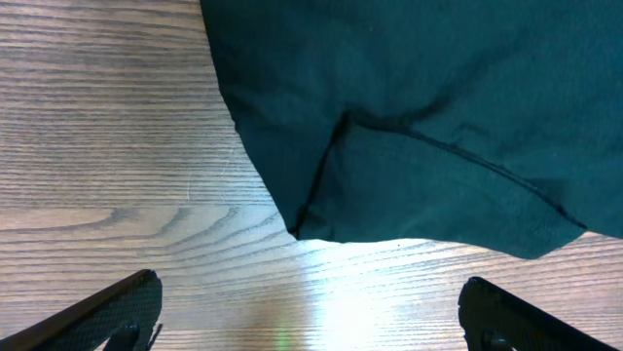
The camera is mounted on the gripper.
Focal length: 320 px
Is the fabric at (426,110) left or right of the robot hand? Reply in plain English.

Right!

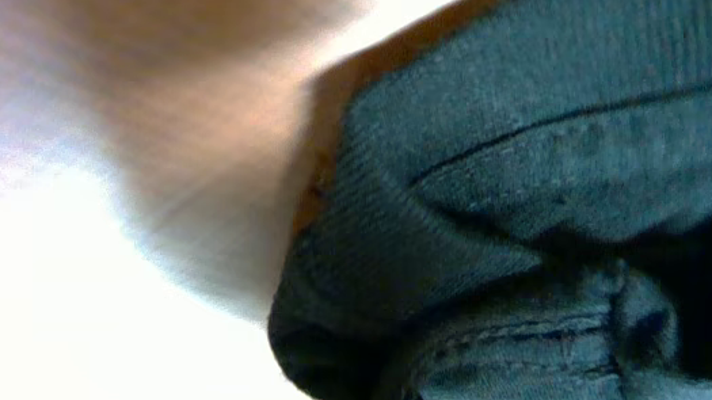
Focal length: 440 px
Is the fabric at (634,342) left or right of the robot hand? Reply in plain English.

Right!

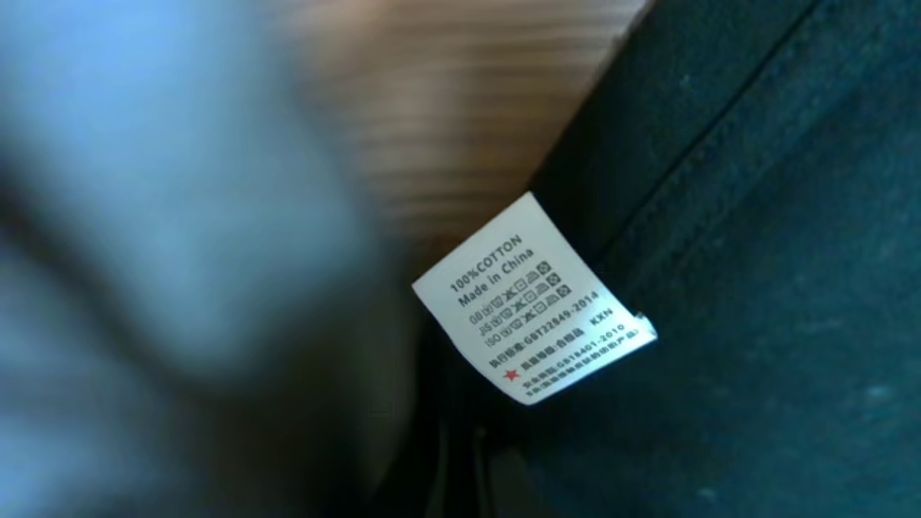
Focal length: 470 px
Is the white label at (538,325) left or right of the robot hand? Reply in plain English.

Right!

